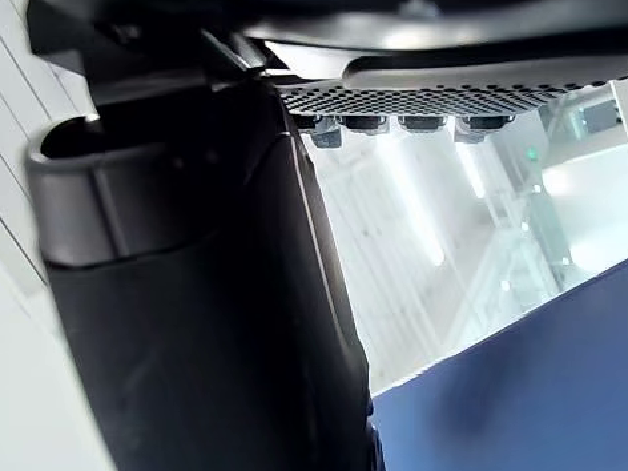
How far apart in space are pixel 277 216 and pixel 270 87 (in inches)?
0.91

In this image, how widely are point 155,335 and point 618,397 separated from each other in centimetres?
15.6

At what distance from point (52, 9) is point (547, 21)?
0.211 ft

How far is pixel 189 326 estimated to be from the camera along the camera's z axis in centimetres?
5.7

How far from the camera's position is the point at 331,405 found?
0.242 feet

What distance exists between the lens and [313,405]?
6.7 cm

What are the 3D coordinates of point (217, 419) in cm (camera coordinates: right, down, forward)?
(-1.3, 2.5, 5.9)

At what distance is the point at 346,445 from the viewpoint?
77mm

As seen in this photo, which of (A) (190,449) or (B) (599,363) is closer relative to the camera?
(A) (190,449)

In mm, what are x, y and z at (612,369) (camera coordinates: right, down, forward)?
(108, 49, 137)

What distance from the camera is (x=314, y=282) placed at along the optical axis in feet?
0.247

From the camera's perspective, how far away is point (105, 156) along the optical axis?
5.0 cm

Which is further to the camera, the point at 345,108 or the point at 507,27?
the point at 345,108

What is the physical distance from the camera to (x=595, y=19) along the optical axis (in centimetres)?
4.7

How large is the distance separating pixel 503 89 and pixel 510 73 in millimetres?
11

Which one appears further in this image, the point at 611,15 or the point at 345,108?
the point at 345,108

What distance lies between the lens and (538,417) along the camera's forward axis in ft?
0.486

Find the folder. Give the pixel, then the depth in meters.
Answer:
(616, 393), 0.135 meters
